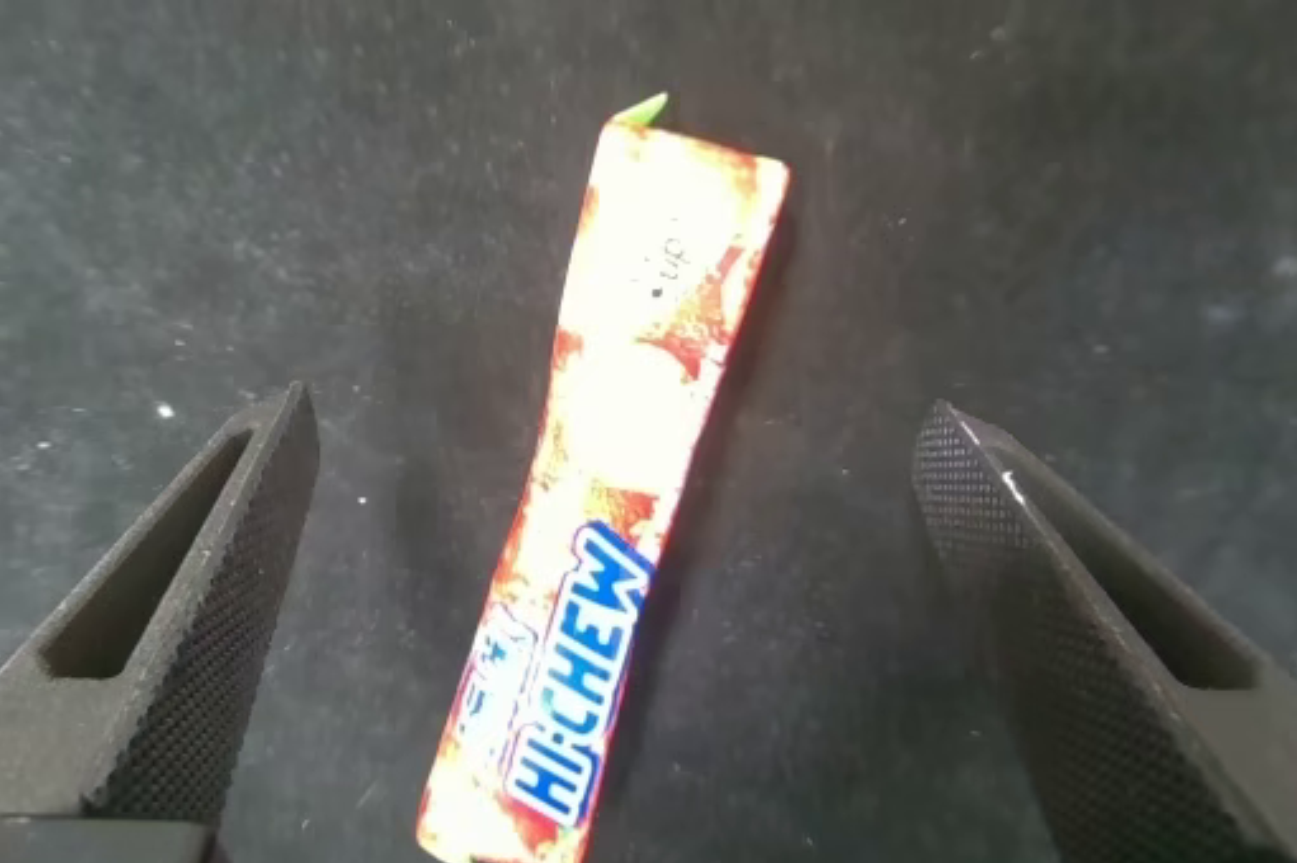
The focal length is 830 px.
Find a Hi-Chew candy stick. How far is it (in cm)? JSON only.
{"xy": [678, 204], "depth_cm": 12.5}
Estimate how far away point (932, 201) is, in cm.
13.8
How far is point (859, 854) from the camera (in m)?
0.158
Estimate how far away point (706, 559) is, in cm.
15.0
